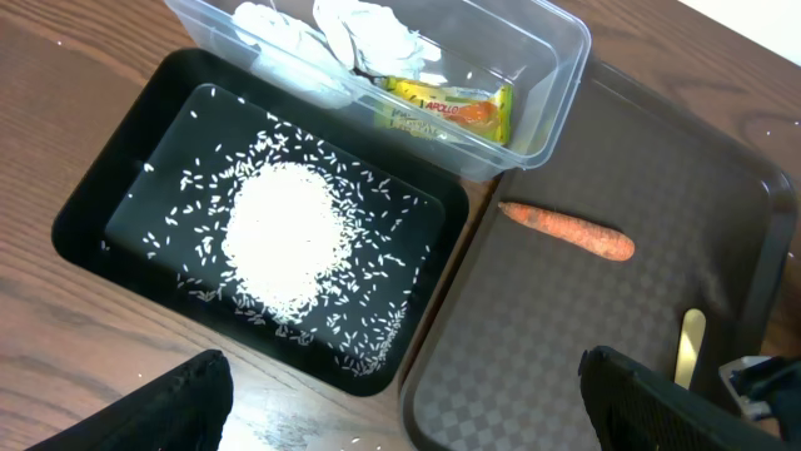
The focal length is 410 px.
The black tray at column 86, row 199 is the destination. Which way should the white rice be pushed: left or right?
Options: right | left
left

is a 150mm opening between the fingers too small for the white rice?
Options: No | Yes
No

